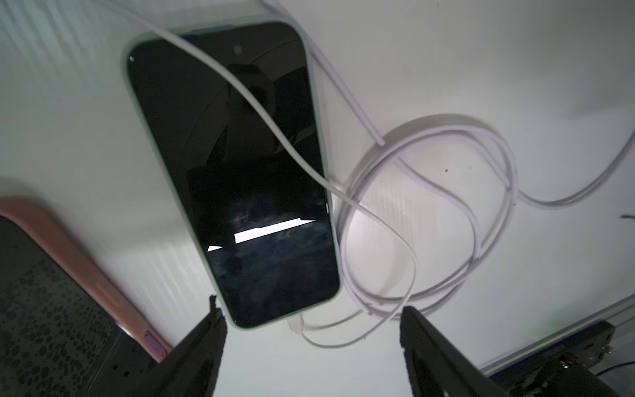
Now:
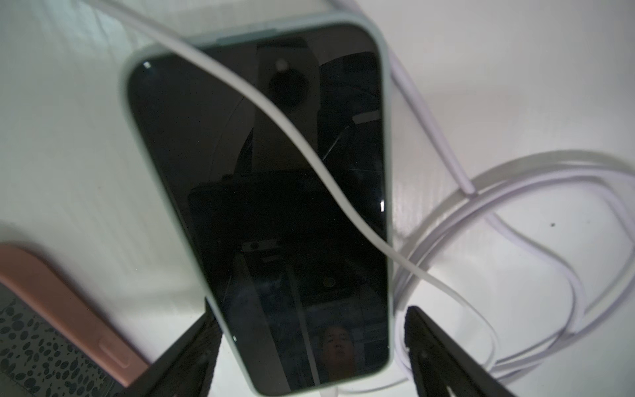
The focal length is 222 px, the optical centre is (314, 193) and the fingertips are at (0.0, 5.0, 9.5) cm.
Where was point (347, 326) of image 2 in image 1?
[303, 256]
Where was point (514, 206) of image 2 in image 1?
[414, 153]
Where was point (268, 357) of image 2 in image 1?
[242, 289]
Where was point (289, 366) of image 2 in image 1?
[261, 297]
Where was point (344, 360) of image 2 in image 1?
[304, 289]
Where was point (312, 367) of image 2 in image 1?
[279, 297]
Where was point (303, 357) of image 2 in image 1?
[272, 289]
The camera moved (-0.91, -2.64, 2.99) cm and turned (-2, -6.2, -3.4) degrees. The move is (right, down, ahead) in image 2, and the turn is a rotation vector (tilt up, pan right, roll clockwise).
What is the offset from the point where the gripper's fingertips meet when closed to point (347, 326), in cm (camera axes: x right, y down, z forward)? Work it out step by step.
Match in image 1: (303, 256)
Lens distortion: small
Corrected for the turn = (303, 256) rotated by (2, 6.2, 3.4) degrees = (324, 248)
Shift in y = 248 − 326 = -78 px
Pixels from centre = 248 − 193 = 55 px
Depth = (focal length × move down − pixels from centre × move ahead) / shift = (222 × (-2.64) − 55 × 2.99) / (-78) = (-586.08 − 164.45) / (-78) = -750.53 / (-78) = 9.6 cm
Right of the camera ≈ 1.4 cm
Down from the camera ≈ 5.4 cm
From the fingertips = (right, down, depth) − fingertips = (1.4, 5.4, 9.6) − (0.0, 5.0, 9.5) = (1.4, 0.4, 0.1) cm
Between the fingers? yes
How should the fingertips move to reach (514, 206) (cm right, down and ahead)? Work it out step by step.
Match in image 1: (414, 153)
Lens distortion: small
Corrected for the turn = (414, 153) rotated by (2, 6.2, 3.4) degrees = (448, 150)
Shift in x = 448 − 514 = -66 px
Pixels from centre = 448 − 314 = 134 px
Depth = (focal length × move right − pixels from centre × move ahead) / shift = (222 × (-0.91) − 134 × 2.99) / (-66) = (-202.02 − 400.66) / (-66) = -602.68 / (-66) = 9.1 cm
Right of the camera = (x − centre x) × depth / focal length = (514 − 314) × 9.1 / 222 = 8.2 cm
Down from the camera = (y − centre y) × depth / focal length = (206 − 193) × 9.1 / 222 = 0.5 cm
From the fingertips = (right, down, depth) − fingertips = (8.2, 0.5, 9.1) − (0.0, 5.0, 9.5) = (8.2, -4.5, -0.4) cm
Between the fingers? no
